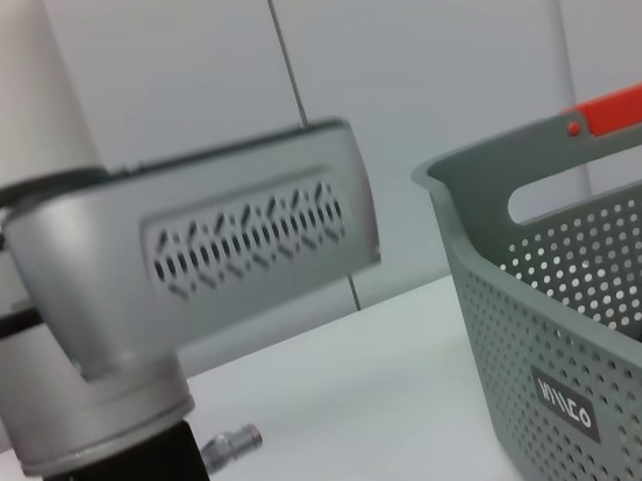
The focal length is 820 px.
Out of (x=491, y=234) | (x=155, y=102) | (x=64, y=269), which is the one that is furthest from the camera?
(x=155, y=102)

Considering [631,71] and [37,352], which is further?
[631,71]

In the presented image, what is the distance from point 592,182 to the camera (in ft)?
2.860

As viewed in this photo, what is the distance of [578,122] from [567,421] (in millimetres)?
238

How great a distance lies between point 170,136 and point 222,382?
0.756ft

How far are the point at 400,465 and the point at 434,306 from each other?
0.259m

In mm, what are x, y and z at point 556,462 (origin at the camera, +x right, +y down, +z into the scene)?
(120, 113, 414)

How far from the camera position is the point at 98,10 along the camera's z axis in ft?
2.327

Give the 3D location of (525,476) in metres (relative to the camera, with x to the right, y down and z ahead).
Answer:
(0.123, 0.142, 0.488)

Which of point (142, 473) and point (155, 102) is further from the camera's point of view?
point (155, 102)

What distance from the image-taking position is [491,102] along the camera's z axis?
2.696ft

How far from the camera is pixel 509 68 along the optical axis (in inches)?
32.06

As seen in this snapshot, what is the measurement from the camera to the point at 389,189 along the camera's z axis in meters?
0.825

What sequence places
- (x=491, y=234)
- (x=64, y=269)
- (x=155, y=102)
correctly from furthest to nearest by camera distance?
1. (x=155, y=102)
2. (x=491, y=234)
3. (x=64, y=269)

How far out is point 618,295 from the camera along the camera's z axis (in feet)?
1.886

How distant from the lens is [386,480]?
0.539m

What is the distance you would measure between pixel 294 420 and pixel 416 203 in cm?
28.6

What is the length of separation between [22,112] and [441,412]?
405 mm

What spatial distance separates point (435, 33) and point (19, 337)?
0.600 metres

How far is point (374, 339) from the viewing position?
2.486 ft

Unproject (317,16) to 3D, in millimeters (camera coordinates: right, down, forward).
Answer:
(-3, -201, 754)

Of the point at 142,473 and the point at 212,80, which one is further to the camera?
the point at 212,80

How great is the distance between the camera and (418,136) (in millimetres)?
815
